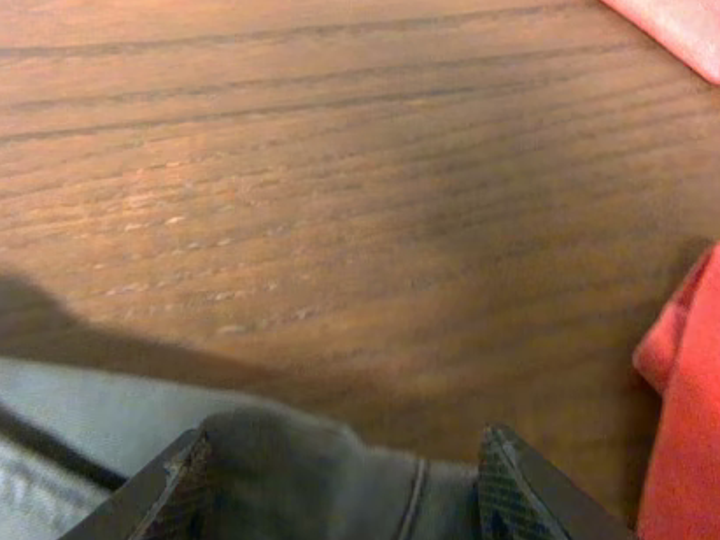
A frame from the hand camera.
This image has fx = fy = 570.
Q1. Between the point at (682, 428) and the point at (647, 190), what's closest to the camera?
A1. Of the point at (682, 428) and the point at (647, 190), the camera is closer to the point at (682, 428).

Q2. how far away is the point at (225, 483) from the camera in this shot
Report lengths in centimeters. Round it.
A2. In this image, the depth of the point at (225, 483) is roughly 10 cm.

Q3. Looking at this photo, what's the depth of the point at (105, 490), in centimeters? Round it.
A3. The point at (105, 490) lies at roughly 11 cm from the camera.

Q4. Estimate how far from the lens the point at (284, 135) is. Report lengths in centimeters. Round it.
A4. The point at (284, 135) sits 15 cm from the camera.

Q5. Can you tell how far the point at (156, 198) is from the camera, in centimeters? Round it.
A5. The point at (156, 198) lies at roughly 14 cm from the camera.

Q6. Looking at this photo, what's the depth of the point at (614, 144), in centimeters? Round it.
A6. The z-distance from the camera to the point at (614, 144) is 14 cm.

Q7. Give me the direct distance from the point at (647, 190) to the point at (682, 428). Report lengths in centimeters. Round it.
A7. The distance separating the point at (647, 190) and the point at (682, 428) is roughly 6 cm.

